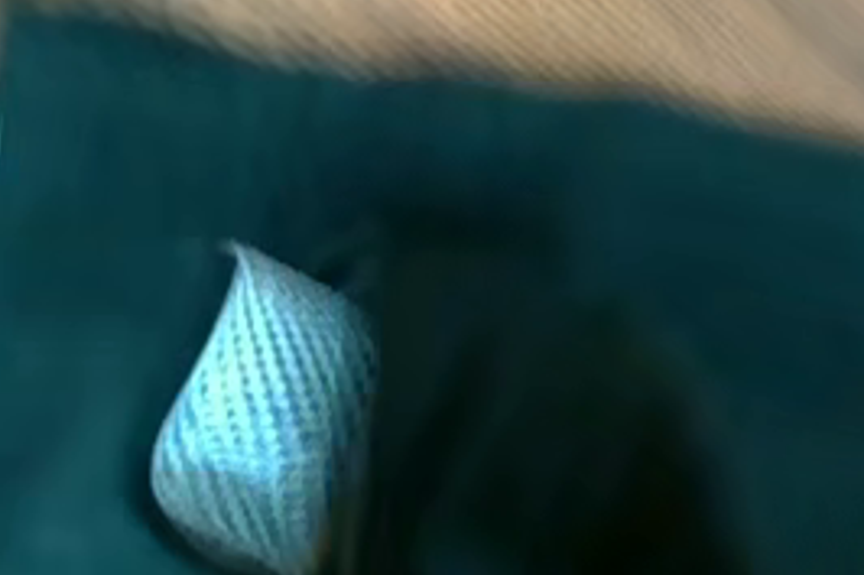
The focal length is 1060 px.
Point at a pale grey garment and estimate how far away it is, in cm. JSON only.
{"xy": [261, 427], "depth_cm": 18.6}
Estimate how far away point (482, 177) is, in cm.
19.5
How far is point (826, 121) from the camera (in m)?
0.212
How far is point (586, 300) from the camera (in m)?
0.206
